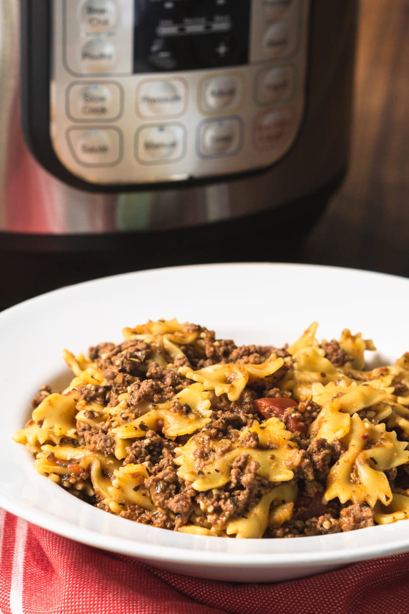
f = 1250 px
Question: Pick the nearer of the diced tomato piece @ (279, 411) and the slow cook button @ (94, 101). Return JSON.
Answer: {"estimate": "diced tomato piece"}

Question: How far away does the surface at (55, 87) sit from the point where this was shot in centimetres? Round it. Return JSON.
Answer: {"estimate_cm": 50}

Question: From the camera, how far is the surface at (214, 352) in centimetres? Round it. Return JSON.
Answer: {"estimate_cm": 47}

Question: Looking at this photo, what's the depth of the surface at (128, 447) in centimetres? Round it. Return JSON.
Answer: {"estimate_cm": 42}

